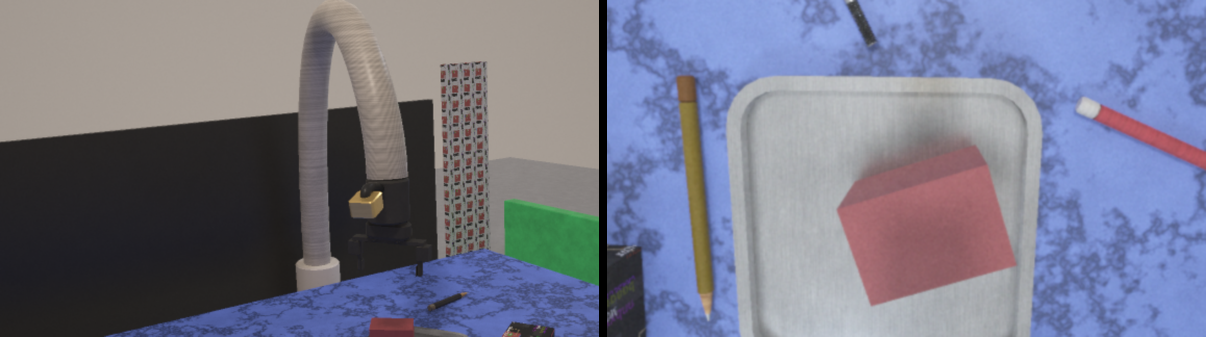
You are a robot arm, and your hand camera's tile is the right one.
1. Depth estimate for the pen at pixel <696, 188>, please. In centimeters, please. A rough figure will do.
Roughly 23 cm from the viewpoint.
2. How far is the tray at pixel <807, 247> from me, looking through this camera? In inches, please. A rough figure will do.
Around 9 in.
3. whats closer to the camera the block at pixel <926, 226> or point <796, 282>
The block at pixel <926, 226> is in front.
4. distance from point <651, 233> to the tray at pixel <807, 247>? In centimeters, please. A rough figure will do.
8 cm
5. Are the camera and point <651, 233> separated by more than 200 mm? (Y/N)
Y
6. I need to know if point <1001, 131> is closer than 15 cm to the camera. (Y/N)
N
